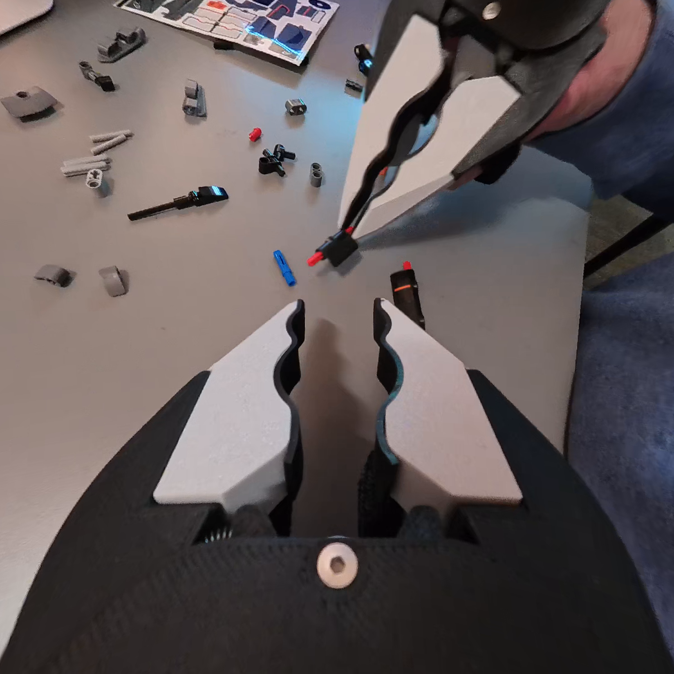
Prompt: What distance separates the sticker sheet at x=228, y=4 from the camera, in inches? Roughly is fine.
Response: about 12 in

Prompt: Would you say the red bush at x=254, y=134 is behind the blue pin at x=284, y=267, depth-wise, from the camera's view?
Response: yes

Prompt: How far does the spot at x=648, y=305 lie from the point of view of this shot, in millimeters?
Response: about 184 mm

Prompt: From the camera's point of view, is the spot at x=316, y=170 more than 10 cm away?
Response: yes

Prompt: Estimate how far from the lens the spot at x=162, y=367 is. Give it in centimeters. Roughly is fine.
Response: about 16 cm

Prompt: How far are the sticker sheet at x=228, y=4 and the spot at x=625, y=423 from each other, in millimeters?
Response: about 443 mm

